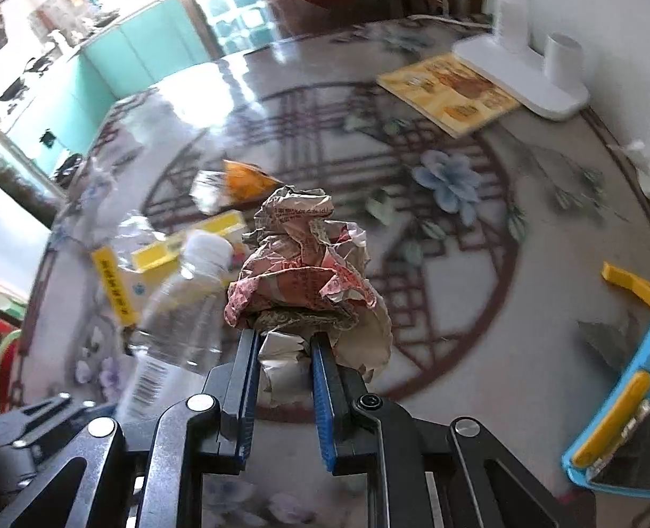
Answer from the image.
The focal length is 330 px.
distance from camera to the surface at column 394, row 380? 23.3 centimeters
Give the depth of the surface at column 556, row 268 relative to the camera. 24.1 centimeters
From the camera's viewpoint, is the surface at column 463, row 281 closer in than the surface at column 336, row 527? no
Looking at this photo, is the surface at column 476, row 35 or the surface at column 382, row 405 farther from where the picture was taken? the surface at column 476, row 35
How far is the surface at column 206, row 500 from me, looking through this camera? 20.5 centimeters
